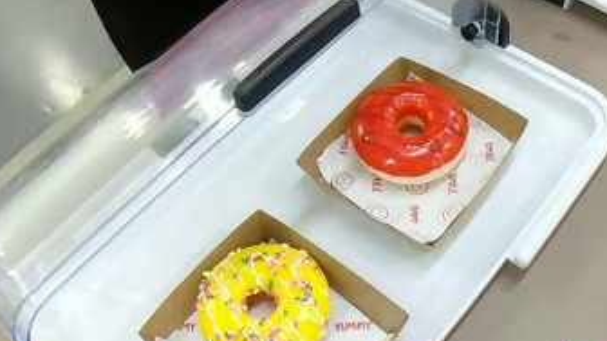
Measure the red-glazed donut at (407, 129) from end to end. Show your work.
Actual span ≈ 9.0 cm
Opposite edges: (351, 132), (466, 132)
Apparent span = 466 − 351 = 115 px
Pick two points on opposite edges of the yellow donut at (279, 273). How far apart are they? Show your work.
Actual span ≈ 9.2 cm
Opposite edges: (198, 320), (330, 294)
Apparent span = √((330 − 198)² + (320 − 294)²) = 135 px
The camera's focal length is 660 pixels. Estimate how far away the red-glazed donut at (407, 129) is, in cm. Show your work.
Distance from the camera = focal length × actual span / apparent span = 660 × 9.0 / 115 = 51.7 cm
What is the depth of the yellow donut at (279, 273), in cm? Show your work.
Distance from the camera = focal length × actual span / apparent span = 660 × 9.2 / 135 = 45.0 cm
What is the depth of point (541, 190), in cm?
50.6
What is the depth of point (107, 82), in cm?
183.0
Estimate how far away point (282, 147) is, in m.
0.549
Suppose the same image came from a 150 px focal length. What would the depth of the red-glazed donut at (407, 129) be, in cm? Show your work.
Distance from the camera = focal length × actual span / apparent span = 150 × 9.0 / 115 = 11.7 cm
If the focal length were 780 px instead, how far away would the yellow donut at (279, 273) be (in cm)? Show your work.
Distance from the camera = focal length × actual span / apparent span = 780 × 9.2 / 135 = 53.2 cm
